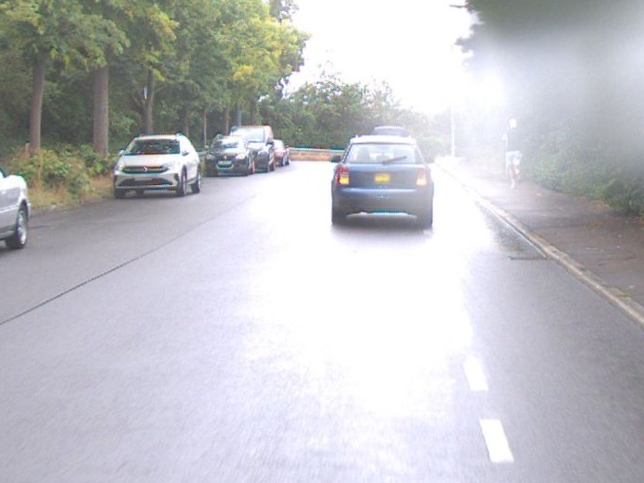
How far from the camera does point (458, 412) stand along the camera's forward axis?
27.8ft

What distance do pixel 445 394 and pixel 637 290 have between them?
18.1 ft

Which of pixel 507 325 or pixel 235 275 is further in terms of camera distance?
pixel 235 275

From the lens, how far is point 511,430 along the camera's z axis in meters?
7.92

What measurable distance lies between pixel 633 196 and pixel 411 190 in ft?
13.5

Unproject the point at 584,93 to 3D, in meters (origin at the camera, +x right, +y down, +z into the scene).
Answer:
(4.51, -2.40, 25.39)

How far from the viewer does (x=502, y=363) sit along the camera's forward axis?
10.2 meters

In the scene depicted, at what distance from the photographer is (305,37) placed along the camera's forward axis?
73141 millimetres

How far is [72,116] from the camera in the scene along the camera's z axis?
5500 cm

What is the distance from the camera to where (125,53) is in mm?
41209

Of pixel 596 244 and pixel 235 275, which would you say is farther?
pixel 596 244

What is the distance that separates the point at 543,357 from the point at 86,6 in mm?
30947

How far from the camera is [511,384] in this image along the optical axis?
9366 millimetres

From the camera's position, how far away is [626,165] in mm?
23835

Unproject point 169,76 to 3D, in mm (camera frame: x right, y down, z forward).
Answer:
(-5294, -5483, 52215)

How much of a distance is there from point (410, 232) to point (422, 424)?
15.7 meters

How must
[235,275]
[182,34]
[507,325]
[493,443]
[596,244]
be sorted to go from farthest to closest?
[182,34] → [596,244] → [235,275] → [507,325] → [493,443]

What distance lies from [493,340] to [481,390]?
2.07 metres

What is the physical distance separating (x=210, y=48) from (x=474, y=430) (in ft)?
168

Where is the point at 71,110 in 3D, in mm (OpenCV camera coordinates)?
(-9380, -4717, 56681)

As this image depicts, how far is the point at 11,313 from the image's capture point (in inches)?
521

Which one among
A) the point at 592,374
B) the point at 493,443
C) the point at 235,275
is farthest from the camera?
the point at 235,275

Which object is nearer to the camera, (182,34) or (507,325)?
(507,325)
